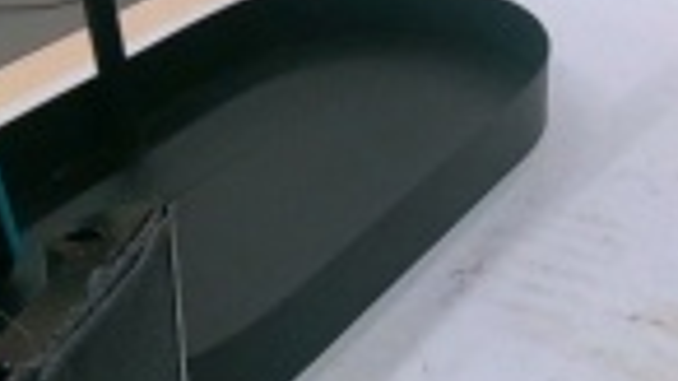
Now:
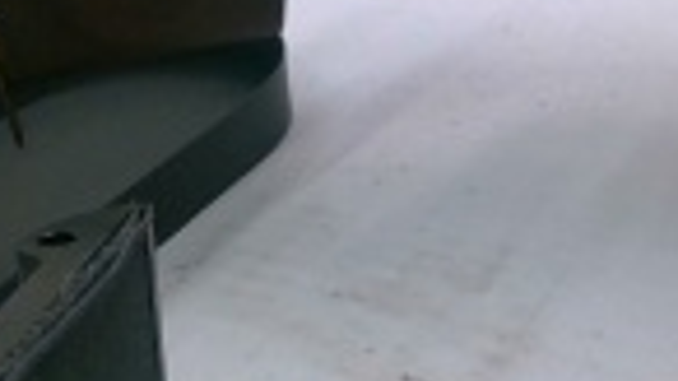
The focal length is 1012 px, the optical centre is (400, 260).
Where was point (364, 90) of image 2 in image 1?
[620, 86]
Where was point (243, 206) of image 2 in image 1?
[512, 209]
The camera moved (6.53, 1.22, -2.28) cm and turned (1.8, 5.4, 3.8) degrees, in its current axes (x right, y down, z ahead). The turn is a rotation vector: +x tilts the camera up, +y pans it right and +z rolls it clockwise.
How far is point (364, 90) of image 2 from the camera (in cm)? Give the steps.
In image 1: (620, 86)
Lens distortion: small
Without the rotation = (620, 86) rotated by (-1.8, -5.4, -3.8) degrees = (510, 110)
Parallax in x = 510 − 364 = 146 px
Pixels from centre = 510 − 400 = 110 px
Depth = (focal length × move right − pixels from centre × move ahead) / parallax = (1012 × 6.53 − 110 × (-2.28)) / 146 = (6608.36 − (-250.8)) / 146 = 6859.16 / 146 = 47.0 cm
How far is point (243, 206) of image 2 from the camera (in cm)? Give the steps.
In image 1: (512, 209)
Lens distortion: small
Without the rotation = (512, 209) rotated by (-1.8, -5.4, -3.8) degrees = (414, 237)
Parallax in x = 414 − 243 = 171 px
Pixels from centre = 414 − 400 = 14 px
Depth = (focal length × move right − pixels from centre × move ahead) / parallax = (1012 × 6.53 − 14 × (-2.28)) / 171 = (6608.36 − (-31.92)) / 171 = 6640.28 / 171 = 38.8 cm
